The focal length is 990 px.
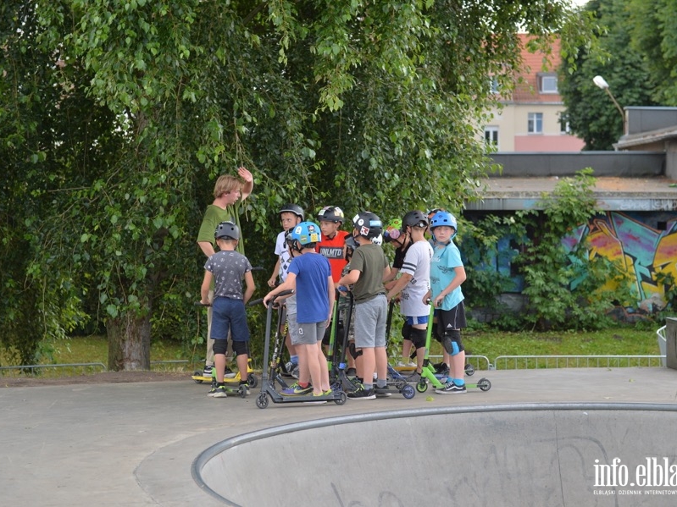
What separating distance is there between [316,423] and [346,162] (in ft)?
12.3

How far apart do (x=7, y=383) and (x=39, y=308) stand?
1.21 metres

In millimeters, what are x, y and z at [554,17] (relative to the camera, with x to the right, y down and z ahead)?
(3127, -3422, 14288)

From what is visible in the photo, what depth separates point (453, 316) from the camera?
998 centimetres

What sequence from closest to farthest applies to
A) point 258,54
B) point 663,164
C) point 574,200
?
point 258,54
point 574,200
point 663,164

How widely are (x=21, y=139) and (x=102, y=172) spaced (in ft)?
5.27

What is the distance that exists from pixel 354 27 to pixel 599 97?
4207 cm

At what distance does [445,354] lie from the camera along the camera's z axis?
36.4 ft

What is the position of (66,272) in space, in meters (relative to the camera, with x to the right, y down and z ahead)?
(-2.93, 0.21, 10.66)

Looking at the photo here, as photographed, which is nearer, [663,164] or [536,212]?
[536,212]

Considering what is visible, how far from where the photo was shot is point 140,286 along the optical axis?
10.8 meters

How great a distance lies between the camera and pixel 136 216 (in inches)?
395

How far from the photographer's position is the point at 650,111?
31.7 m

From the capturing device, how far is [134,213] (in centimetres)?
1006

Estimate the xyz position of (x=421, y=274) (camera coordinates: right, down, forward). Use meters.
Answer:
(0.84, 0.21, 10.02)

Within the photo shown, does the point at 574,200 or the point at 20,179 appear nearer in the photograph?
the point at 20,179

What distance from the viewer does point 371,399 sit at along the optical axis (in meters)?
9.80

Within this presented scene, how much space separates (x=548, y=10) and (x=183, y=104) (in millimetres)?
6456

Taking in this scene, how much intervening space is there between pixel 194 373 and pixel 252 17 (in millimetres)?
4159

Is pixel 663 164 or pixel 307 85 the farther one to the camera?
pixel 663 164

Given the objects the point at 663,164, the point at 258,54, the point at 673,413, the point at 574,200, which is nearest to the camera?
the point at 673,413

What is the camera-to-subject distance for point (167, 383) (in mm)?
10930

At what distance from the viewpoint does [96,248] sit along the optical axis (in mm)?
10568
